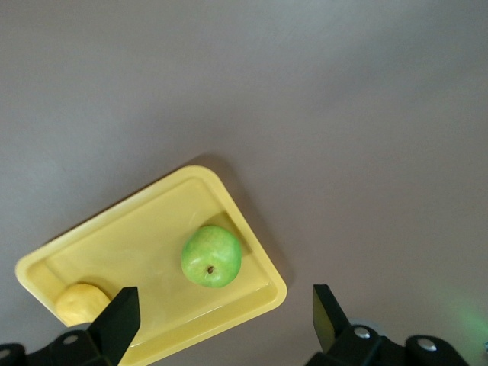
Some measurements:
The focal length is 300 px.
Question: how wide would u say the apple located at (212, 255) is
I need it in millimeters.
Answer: My estimate is 78 millimeters.

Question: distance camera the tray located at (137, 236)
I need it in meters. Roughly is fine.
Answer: The camera is 0.43 meters from the tray located at (137, 236).

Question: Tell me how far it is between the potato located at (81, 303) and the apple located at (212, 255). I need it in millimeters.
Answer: Roughly 218 millimeters in a straight line.

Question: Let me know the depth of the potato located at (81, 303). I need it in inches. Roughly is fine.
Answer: Estimated at 17 inches.

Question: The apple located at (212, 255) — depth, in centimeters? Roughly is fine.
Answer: Somewhere near 37 centimeters.

